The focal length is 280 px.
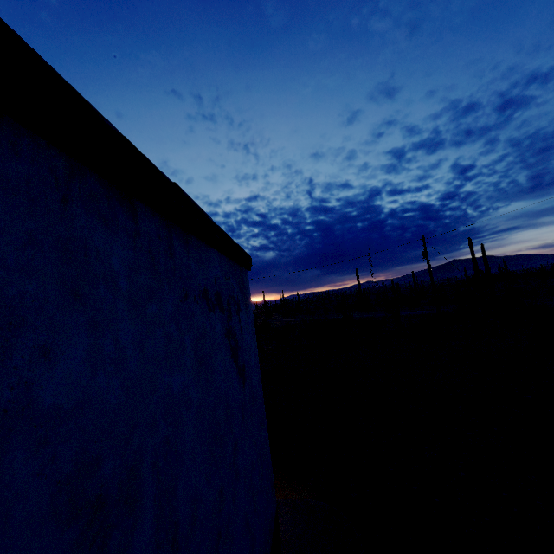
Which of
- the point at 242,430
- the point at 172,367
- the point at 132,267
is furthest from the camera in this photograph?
the point at 242,430

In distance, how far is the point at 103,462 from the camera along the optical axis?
3.80 ft

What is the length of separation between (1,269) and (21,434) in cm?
52

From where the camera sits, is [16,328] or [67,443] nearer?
[16,328]

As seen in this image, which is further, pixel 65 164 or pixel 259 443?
pixel 259 443

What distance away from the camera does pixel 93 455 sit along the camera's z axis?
112cm

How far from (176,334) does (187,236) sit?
90 cm

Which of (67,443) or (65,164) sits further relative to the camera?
(65,164)

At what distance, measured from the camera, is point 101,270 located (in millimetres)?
1314

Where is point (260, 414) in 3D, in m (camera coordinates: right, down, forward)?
(-0.27, 2.17, 4.38)

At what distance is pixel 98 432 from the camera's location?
1.16 meters

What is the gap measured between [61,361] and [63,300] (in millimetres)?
229

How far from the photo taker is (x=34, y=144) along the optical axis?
3.45ft

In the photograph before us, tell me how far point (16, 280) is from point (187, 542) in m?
1.84

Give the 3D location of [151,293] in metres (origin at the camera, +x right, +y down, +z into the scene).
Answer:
(-0.78, 0.10, 1.72)

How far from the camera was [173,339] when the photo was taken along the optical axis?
6.29 ft

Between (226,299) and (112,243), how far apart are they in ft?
6.70

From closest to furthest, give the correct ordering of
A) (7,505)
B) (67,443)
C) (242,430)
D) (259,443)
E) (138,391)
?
(7,505) → (67,443) → (138,391) → (242,430) → (259,443)

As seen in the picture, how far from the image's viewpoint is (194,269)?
249cm

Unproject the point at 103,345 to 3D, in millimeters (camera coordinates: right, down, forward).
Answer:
(-786, 312, 1255)

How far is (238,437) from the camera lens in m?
3.08

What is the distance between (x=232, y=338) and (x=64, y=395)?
2422 millimetres

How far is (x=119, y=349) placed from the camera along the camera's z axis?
135 centimetres
